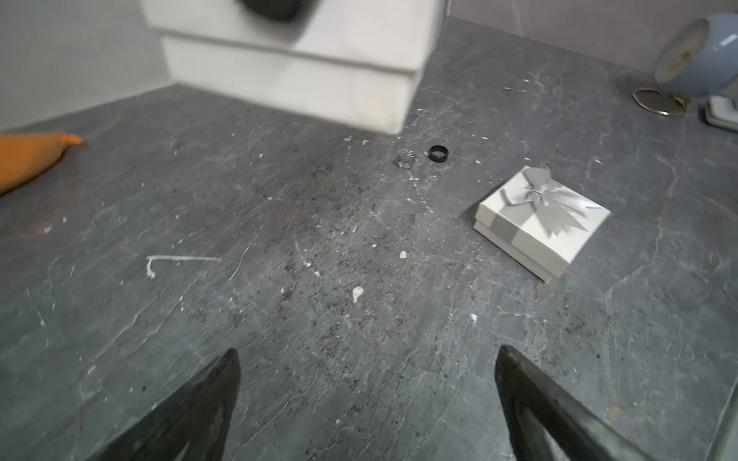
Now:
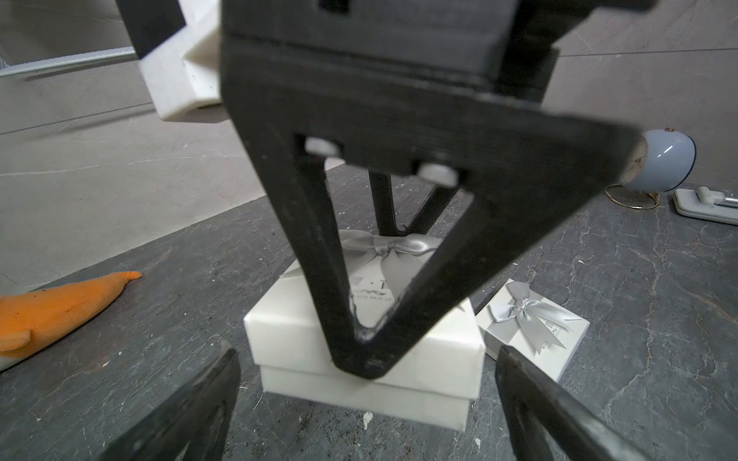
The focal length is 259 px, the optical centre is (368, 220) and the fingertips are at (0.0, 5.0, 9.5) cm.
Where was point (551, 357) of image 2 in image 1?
[567, 239]
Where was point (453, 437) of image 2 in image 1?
[449, 312]
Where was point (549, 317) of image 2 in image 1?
[570, 203]
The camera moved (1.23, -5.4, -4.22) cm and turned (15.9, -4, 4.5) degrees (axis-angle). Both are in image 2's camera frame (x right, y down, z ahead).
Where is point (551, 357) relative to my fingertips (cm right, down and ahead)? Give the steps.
Same point in image 1: (567, 239)
Lens distortion: small
Corrected for the turn = (567, 239) rotated by (-15.9, 4, -4.5) degrees = (614, 299)
Shift in x = 614 - 551 = 63 px
Pixels from centre = 614 - 368 = 246 px
Depth = (focal length × move right - pixels from centre × move ahead) / shift = (259 × 1.23 - 246 × (-4.22)) / 63 = (318.57 - (-1038.12)) / 63 = 1356.69 / 63 = 21.5 cm
Right of the camera ≈ 15.2 cm
Down from the camera ≈ 10.7 cm
From the fingertips = (right, down, depth) - fingertips = (15.2, 10.7, 21.5) - (0.0, 5.0, 9.5) = (15.2, 5.7, 12.0) cm
Between the fingers? no
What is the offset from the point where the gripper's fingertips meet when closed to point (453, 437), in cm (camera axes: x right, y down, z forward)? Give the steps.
Same point in image 1: (449, 312)
Lens distortion: small
Corrected for the turn = (449, 312) rotated by (-15.9, 4, -4.5) degrees = (495, 399)
Shift in x = 495 - 453 = 42 px
Pixels from centre = 495 - 368 = 127 px
Depth = (focal length × move right - pixels from centre × move ahead) / shift = (259 × 1.23 - 127 × (-4.22)) / 42 = (318.57 - (-535.94)) / 42 = 854.51 / 42 = 20.3 cm
Right of the camera ≈ 6.8 cm
Down from the camera ≈ 16.0 cm
From the fingertips = (right, down, depth) - fingertips = (6.8, 16.0, 20.3) - (0.0, 5.0, 9.5) = (6.8, 11.0, 10.8) cm
Between the fingers? no
